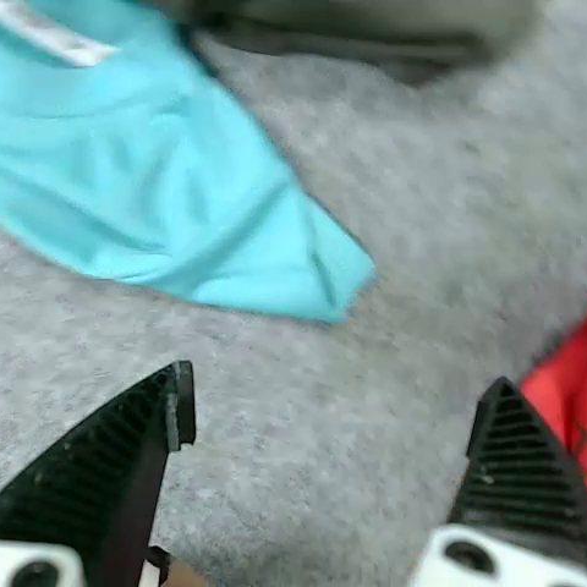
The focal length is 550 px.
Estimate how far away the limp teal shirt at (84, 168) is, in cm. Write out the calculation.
Physical size ≈ 8.9 cm
Opposite edges: (28, 245), (177, 43)
Apparent size = √((177 - 28)² + (245 - 43)²) = 251 px
Distance = focal length × physical size / apparent size = 550 × 8.9 / 251 = 19.5 cm
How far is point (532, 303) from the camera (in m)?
0.229
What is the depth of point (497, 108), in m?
0.212
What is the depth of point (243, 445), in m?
0.241
